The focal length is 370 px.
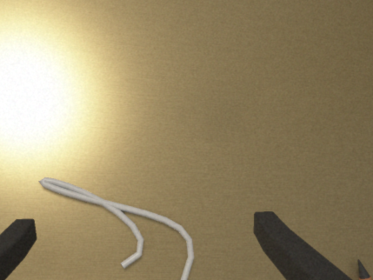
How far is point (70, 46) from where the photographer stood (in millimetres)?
287

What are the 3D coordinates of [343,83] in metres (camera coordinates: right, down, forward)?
(0.142, -0.051, 0.354)

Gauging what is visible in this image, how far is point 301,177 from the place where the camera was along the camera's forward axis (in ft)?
1.04

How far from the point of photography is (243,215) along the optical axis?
29.5cm

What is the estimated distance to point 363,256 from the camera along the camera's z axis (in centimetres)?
31.7

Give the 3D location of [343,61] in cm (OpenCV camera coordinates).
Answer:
(14.4, -7.2, 36.0)

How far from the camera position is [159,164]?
0.28m

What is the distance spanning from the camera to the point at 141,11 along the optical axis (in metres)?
0.31

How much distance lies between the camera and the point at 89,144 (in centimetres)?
27.3

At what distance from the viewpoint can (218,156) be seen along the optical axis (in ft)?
0.99

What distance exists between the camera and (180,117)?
0.30 metres
